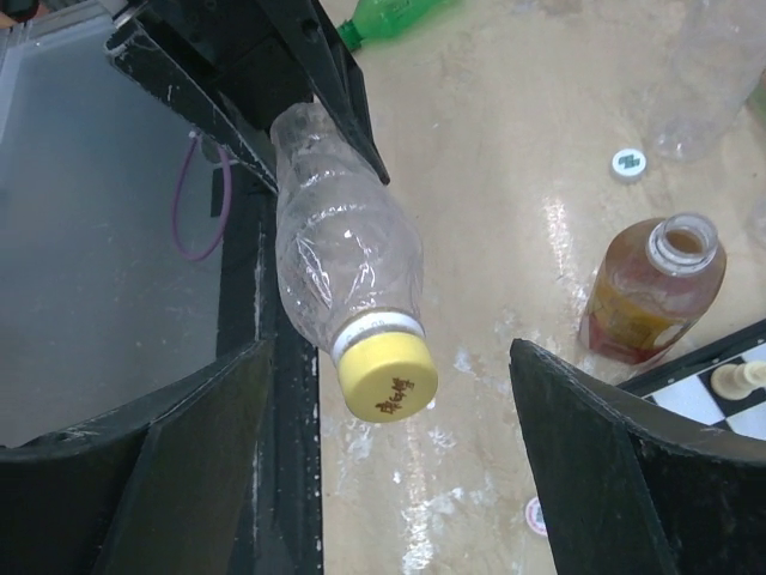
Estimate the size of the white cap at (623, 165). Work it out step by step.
Real size ≈ 3.0 cm
Opposite edges: (611, 165), (645, 165)
Size in the image = 645 - 611 = 34 px
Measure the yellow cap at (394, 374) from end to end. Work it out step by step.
Real size ≈ 2.8 cm
Opposite edges: (342, 392), (432, 362)
Size in the image = sqrt((432 - 342)^2 + (392 - 362)^2) = 95 px
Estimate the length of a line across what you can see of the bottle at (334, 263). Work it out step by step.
Real size ≈ 5.4 cm
Opposite edges: (278, 270), (422, 253)
Size in the image = sqrt((422 - 278)^2 + (270 - 253)^2) = 145 px
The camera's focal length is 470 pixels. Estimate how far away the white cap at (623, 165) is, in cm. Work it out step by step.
Depth = focal length * real size / size in the image = 470 * 3.0 / 34 = 41.5 cm
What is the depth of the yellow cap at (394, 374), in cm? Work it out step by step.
Depth = focal length * real size / size in the image = 470 * 2.8 / 95 = 13.9 cm
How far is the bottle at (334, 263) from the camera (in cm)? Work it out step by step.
Depth = focal length * real size / size in the image = 470 * 5.4 / 145 = 17.5 cm
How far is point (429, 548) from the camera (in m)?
0.387
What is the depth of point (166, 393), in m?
0.099
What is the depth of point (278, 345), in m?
0.475
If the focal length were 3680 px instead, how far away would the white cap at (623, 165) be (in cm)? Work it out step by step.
Depth = focal length * real size / size in the image = 3680 * 3.0 / 34 = 324.7 cm
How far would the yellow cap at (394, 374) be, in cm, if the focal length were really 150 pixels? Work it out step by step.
Depth = focal length * real size / size in the image = 150 * 2.8 / 95 = 4.4 cm
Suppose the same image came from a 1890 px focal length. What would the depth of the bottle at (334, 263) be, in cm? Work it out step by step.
Depth = focal length * real size / size in the image = 1890 * 5.4 / 145 = 70.4 cm
